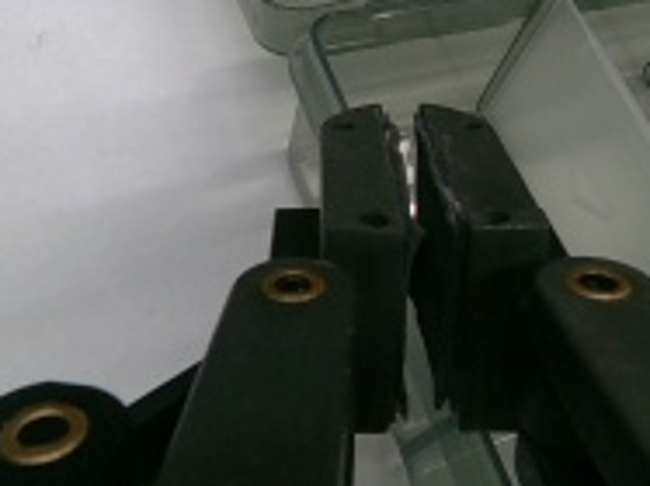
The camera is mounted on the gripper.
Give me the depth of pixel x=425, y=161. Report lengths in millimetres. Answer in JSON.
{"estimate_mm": 96}

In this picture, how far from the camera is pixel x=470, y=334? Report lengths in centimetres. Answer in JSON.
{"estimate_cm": 8.3}

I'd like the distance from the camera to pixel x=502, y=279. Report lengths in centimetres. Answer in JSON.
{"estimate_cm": 8.1}

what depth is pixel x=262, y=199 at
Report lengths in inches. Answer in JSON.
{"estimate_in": 6.0}

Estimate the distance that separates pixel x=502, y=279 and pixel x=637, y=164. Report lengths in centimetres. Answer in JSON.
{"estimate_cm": 5.9}

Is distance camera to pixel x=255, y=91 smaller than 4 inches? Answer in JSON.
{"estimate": false}

